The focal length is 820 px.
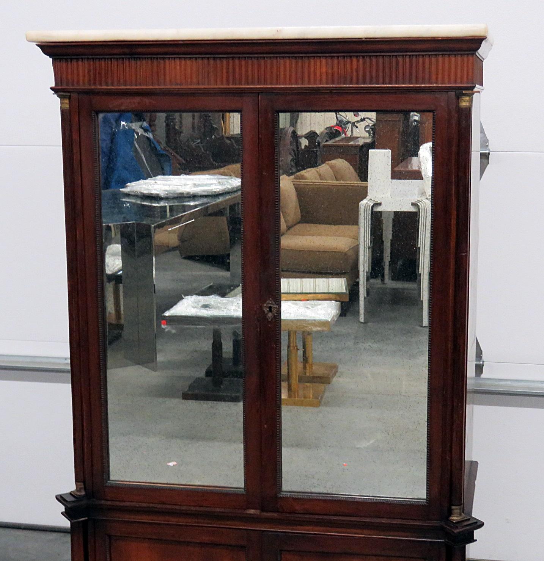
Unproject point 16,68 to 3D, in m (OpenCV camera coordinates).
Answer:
(-0.91, -0.75, 2.91)

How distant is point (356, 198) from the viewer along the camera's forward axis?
6.68 ft

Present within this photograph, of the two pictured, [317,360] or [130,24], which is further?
[130,24]

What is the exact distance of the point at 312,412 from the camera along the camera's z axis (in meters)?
2.15

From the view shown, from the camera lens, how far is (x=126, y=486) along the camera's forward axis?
226cm

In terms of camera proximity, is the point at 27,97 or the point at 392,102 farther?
the point at 27,97

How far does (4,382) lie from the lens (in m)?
3.11

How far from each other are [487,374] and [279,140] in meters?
1.21

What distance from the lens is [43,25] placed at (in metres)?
2.87

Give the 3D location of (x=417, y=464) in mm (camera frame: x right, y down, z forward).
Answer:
(375, 476, 2119)

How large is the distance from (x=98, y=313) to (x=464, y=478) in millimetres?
1055

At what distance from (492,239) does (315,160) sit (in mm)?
934

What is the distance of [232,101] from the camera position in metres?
2.04

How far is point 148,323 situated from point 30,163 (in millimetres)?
1076

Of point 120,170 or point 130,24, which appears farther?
point 130,24

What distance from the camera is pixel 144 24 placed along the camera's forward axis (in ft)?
9.21

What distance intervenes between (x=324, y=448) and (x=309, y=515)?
0.62 ft

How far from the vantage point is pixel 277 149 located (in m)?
2.04

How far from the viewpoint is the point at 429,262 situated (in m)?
2.03

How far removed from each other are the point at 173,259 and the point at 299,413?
52cm

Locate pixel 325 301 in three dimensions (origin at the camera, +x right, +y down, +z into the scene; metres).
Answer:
(0.14, 0.05, 2.11)
